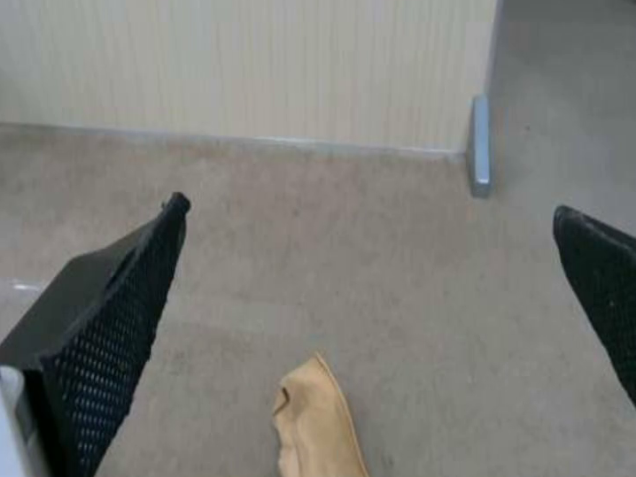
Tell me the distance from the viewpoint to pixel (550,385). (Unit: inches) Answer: 21.9 inches.
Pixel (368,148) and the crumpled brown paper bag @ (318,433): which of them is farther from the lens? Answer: Pixel (368,148).
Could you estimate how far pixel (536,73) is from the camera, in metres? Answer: 1.365 metres.
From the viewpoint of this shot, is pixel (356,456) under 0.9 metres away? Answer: Yes.
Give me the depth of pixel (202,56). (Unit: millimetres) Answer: 949 millimetres.
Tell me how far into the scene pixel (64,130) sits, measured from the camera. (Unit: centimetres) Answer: 105.1 centimetres.
